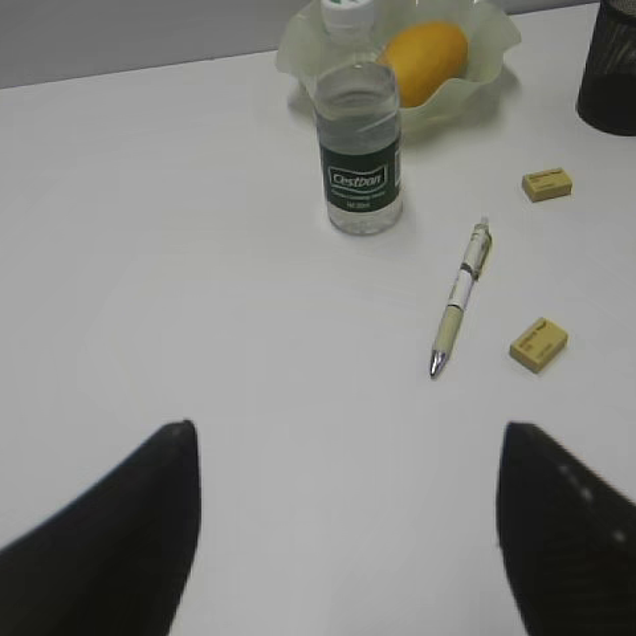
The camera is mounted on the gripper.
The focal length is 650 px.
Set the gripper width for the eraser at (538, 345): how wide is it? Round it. About 2 centimeters
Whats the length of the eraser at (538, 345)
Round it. About 3 centimeters
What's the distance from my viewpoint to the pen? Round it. About 46 centimeters
